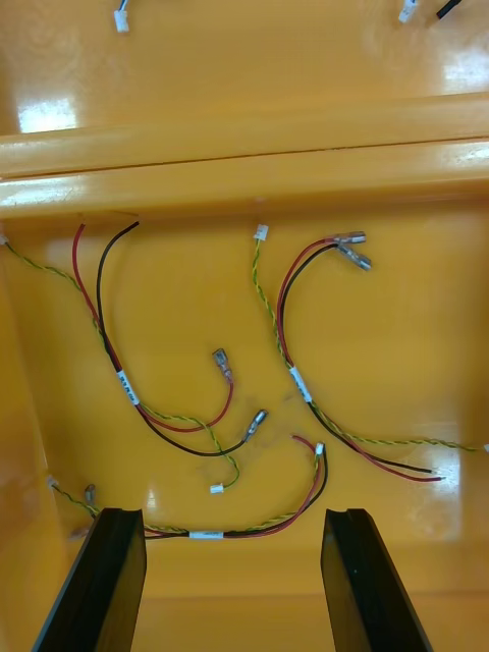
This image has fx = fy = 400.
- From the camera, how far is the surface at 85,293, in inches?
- Approx. 9.2 inches
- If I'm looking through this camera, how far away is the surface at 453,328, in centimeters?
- Approx. 23.0 centimeters
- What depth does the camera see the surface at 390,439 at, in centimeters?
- Approx. 24.9 centimeters
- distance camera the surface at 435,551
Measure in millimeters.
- Approx. 270 millimeters
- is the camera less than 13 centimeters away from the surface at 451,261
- No
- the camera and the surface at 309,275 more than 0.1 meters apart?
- Yes
